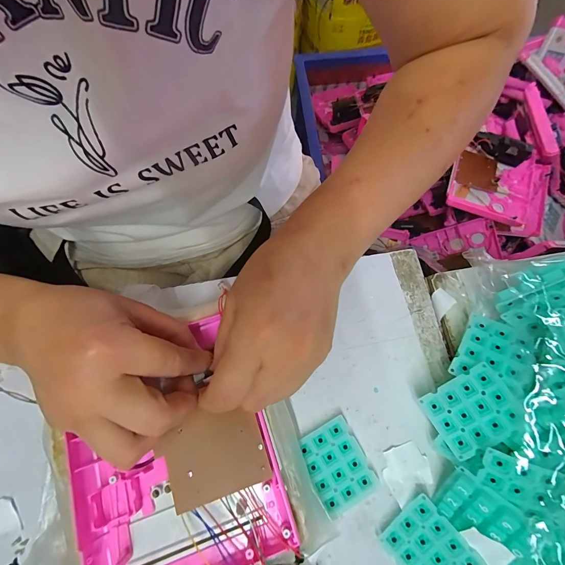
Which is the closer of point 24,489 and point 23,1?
point 23,1

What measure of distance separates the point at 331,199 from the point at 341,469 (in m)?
0.207

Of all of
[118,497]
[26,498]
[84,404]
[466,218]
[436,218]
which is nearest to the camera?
[84,404]

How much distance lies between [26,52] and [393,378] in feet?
1.037

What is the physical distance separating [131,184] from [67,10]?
8.8 centimetres

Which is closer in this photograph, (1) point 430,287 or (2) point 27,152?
(2) point 27,152

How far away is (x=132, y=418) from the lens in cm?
16.2

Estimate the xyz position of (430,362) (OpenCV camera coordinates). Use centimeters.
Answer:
(13.3, 7.2, 27.4)

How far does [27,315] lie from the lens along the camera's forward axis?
182 mm

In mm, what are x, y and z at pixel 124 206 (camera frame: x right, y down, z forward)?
(-120, -58, 231)

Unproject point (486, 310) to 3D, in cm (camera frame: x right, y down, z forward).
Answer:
(17.9, 2.5, 26.9)

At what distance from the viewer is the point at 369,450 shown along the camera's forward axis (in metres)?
0.251

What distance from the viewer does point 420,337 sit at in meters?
0.280

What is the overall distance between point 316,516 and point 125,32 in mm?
299

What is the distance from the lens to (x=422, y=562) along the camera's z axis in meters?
0.223

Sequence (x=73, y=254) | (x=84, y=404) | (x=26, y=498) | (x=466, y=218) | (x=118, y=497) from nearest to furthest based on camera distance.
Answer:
(x=84, y=404) < (x=118, y=497) < (x=26, y=498) < (x=73, y=254) < (x=466, y=218)

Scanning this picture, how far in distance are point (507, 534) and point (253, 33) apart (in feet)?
1.156

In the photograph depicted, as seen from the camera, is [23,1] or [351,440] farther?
[351,440]

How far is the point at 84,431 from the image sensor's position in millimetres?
166

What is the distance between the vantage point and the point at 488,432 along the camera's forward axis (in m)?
0.224

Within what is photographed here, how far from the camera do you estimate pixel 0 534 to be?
9.06 inches

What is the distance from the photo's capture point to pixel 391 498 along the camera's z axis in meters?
0.239

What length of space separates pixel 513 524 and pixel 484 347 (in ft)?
0.385
